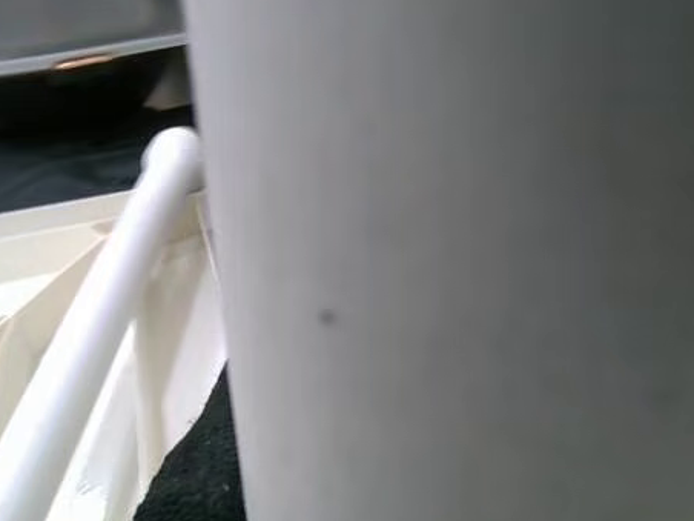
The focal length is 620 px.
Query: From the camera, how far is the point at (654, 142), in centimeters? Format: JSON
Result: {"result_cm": 4.2}
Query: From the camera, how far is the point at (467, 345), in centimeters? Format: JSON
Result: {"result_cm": 4.9}
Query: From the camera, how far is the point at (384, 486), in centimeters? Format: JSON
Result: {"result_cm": 5.7}
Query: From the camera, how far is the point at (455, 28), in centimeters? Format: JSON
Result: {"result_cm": 4.2}
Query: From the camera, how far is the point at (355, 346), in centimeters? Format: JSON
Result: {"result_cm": 5.2}
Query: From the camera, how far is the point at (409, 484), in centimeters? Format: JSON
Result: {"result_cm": 5.7}
